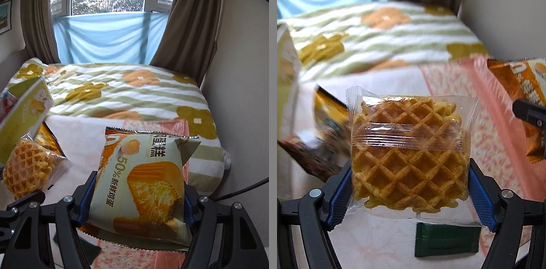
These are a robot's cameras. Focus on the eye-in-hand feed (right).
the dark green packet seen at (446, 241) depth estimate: 0.188 m
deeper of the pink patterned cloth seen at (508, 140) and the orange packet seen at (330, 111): The pink patterned cloth
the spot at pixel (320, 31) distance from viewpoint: 0.721 m
